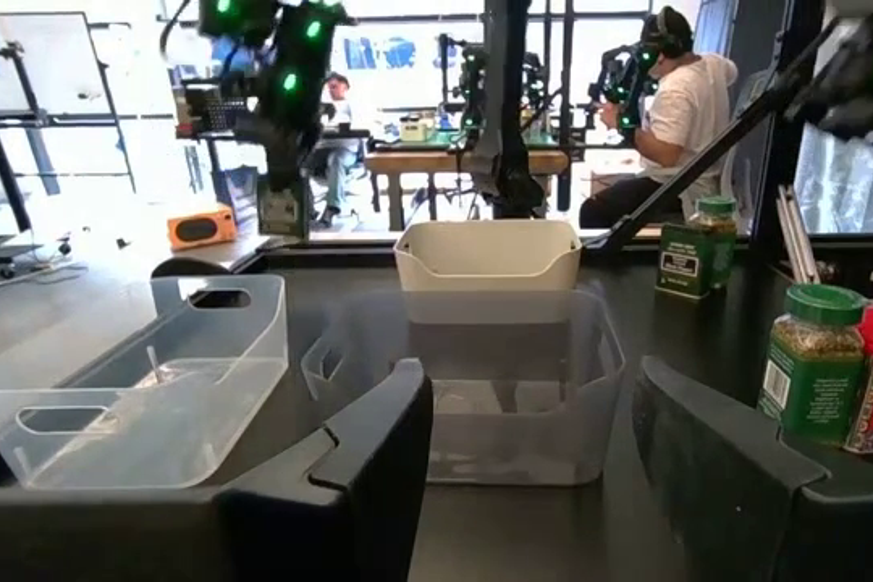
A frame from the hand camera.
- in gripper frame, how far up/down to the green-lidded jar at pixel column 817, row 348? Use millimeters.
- down by 98 millimeters
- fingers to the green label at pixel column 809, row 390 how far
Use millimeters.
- 336 millimeters
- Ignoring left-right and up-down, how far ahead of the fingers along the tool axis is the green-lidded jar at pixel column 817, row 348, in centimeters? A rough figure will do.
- 22 centimeters
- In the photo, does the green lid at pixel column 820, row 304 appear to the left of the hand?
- no
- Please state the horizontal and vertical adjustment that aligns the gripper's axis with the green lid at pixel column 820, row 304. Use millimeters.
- right by 217 millimeters, then down by 68 millimeters
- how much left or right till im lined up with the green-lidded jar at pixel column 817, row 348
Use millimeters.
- right by 217 millimeters
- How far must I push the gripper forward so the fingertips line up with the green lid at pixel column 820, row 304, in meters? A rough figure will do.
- 0.23 meters
